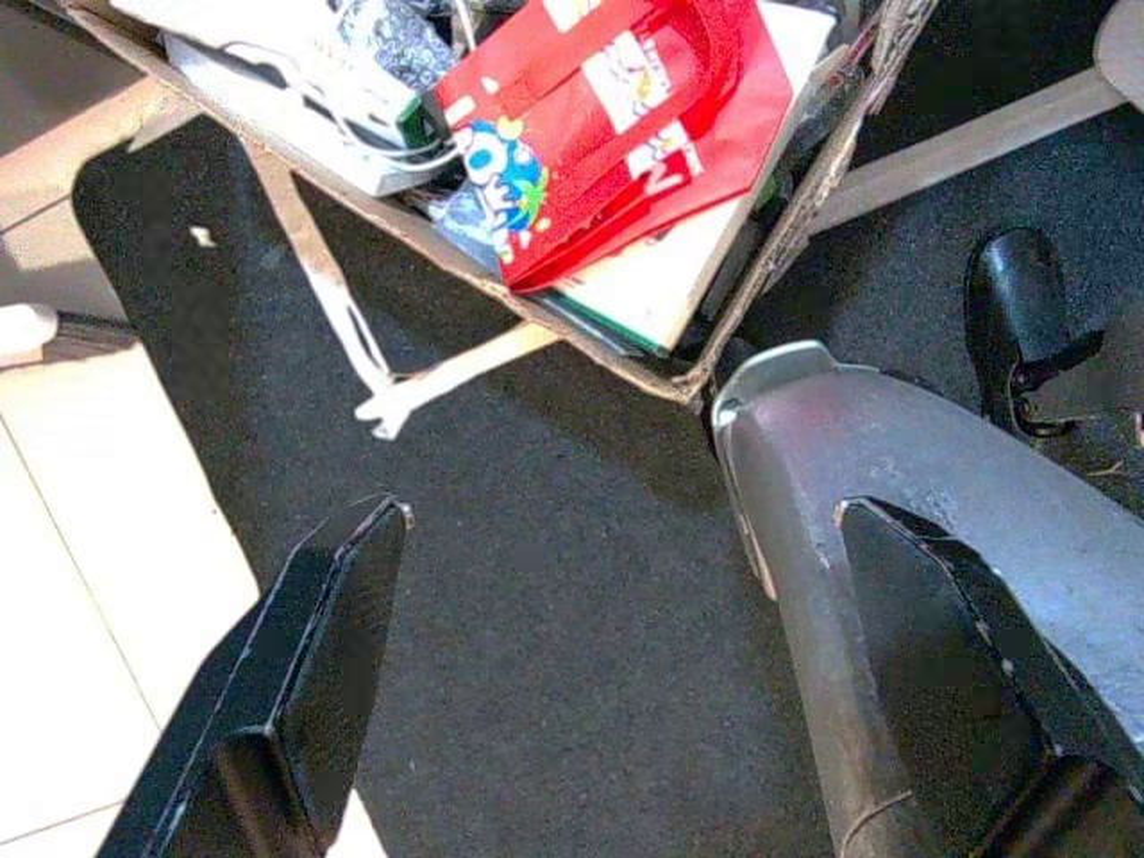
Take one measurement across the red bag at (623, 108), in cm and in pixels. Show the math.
Real size ≈ 19.6 cm
Edges: (469, 171), (772, 49)
Size in pixels = √((772 - 469)² + (171 - 49)²) = 327 px
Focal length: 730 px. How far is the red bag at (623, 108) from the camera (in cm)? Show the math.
Distance = focal length × real size / size in pixels = 730 × 19.6 / 327 = 43.8 cm
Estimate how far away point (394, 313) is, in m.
0.624
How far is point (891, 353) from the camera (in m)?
0.573
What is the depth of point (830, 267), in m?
0.570
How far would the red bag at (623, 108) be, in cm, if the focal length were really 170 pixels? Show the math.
Distance = focal length × real size / size in pixels = 170 × 19.6 / 327 = 10.2 cm
